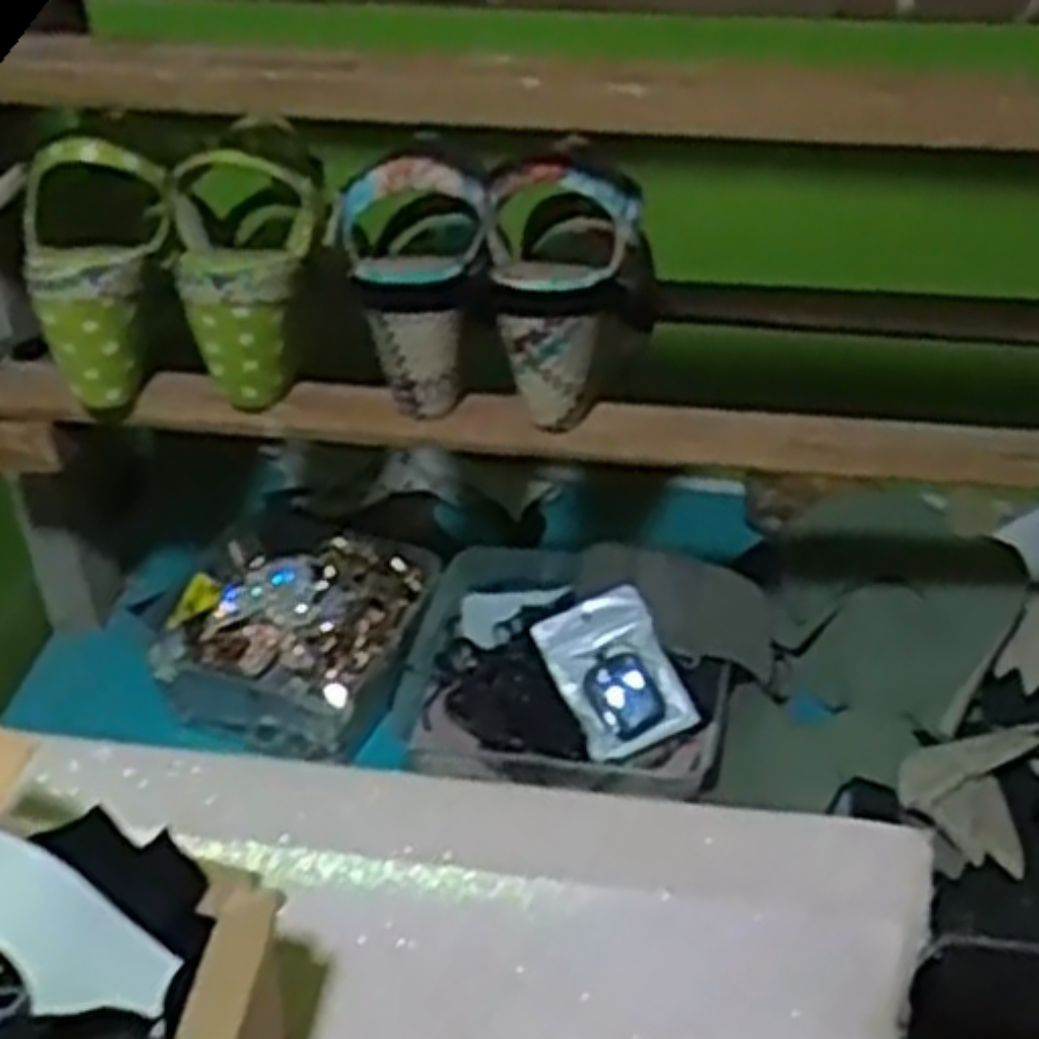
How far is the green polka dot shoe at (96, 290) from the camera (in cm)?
75.0
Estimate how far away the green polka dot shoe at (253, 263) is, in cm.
76.2
